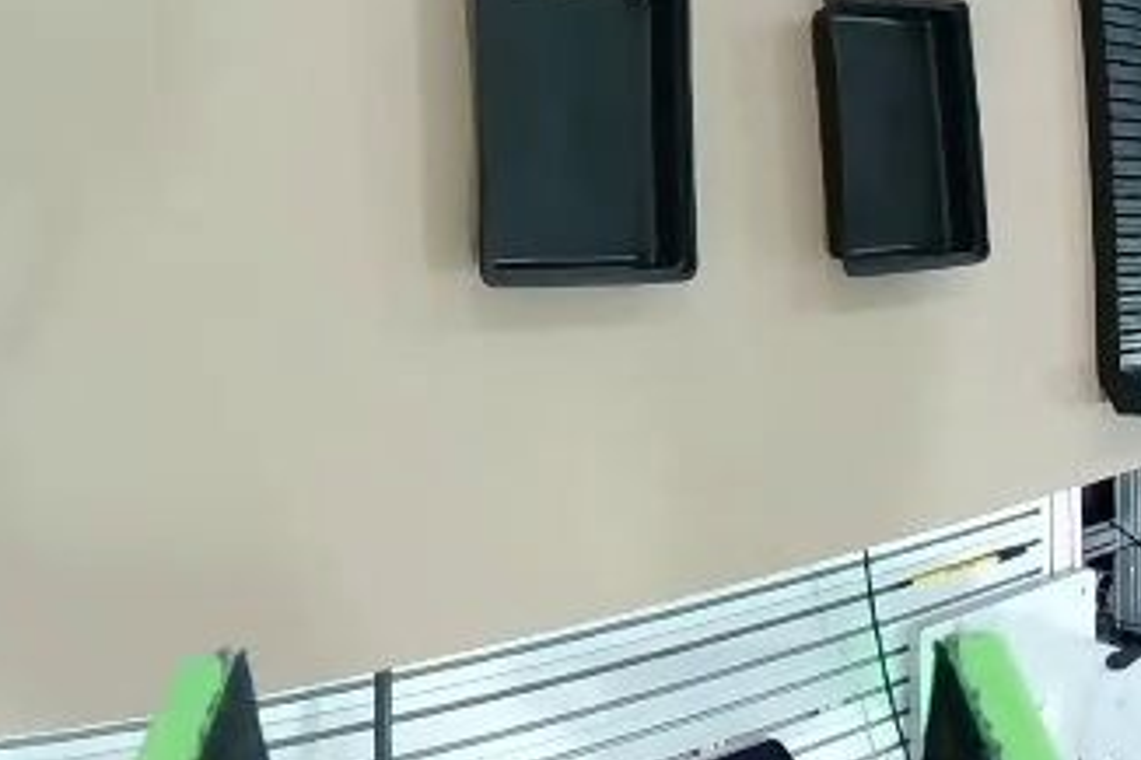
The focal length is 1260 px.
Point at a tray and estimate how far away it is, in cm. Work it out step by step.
Location: (575, 33)
Edges: (478, 115), (688, 110)
Size in the image = sqrt((688 - 478)^2 + (115 - 110)^2) = 210 px
Real size: about 12.6 cm
Depth = focal length * real size / size in the image = 1260 * 12.6 / 210 = 75.6 cm
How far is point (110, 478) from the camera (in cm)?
59.1
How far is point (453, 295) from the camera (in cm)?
68.8
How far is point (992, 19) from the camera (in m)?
0.915
